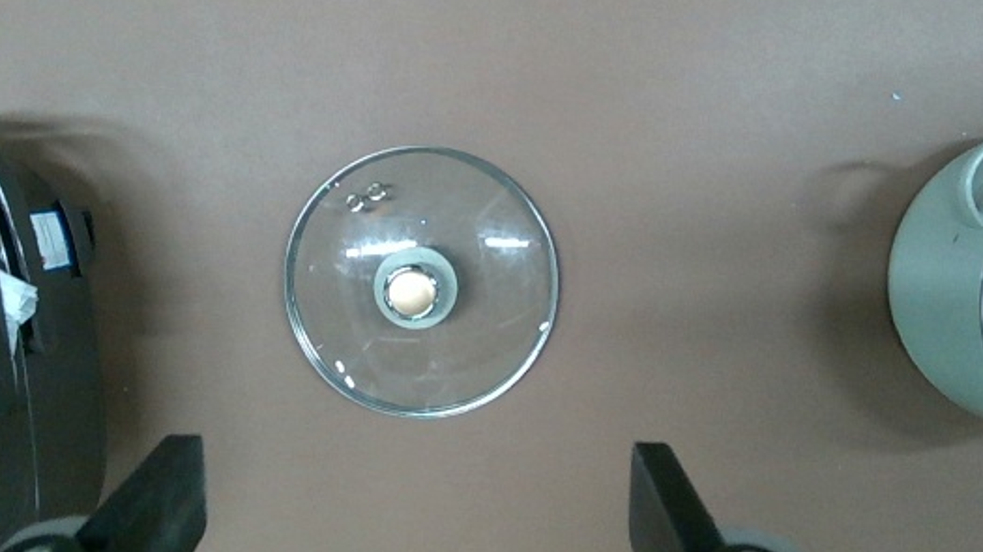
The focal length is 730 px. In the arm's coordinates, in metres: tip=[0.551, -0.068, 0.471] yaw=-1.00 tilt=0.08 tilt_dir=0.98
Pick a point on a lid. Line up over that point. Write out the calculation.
Lid: at (418, 264)
Where the gripper would land: (471, 270)
Offset right in the picture ≈ -0.043 m
Offset up in the picture ≈ 0.010 m
Picture right, in the arm's axes = (cos(yaw), sin(yaw)) = (cos(-1.00), sin(-1.00)) = (0.540, -0.841)
Picture up, in the arm's axes = (-sin(yaw), cos(yaw)) = (0.841, 0.540)
Move = offset right × picture right + offset up × picture up = -0.043 × (0.540, -0.841) + 0.010 × (0.841, 0.540) = (-0.015, 0.042) m
Target = tip + move = (0.551, -0.068) + (-0.015, 0.042) = (0.536, -0.026) m
Length of the move = √((-0.015)² + 0.042²) = 0.045 m
Lined up already (within 0.02 m)? 0.045 ≥ 0.02, so no
